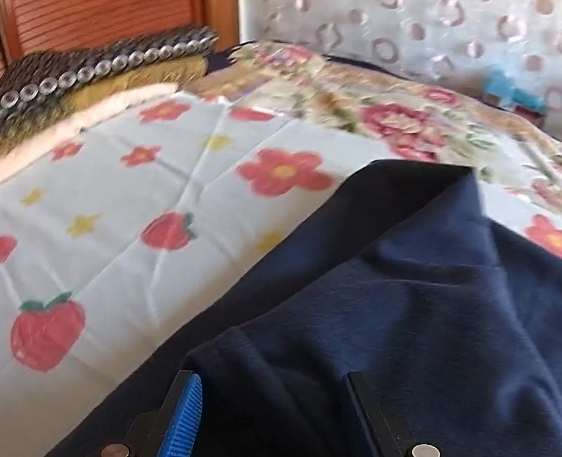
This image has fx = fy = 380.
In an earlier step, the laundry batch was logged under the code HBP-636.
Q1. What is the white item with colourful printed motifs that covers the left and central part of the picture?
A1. A patterned bed sheet

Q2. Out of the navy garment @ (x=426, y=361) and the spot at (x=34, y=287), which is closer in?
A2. Closer: the navy garment @ (x=426, y=361)

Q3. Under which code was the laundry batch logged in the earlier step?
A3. The laundry batch was logged under the code HBP-636.

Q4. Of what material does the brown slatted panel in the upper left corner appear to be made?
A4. The panel appears to be made of wood.

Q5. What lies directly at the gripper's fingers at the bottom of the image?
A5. A piece of dark navy fabric lies at the gripper's fingers.

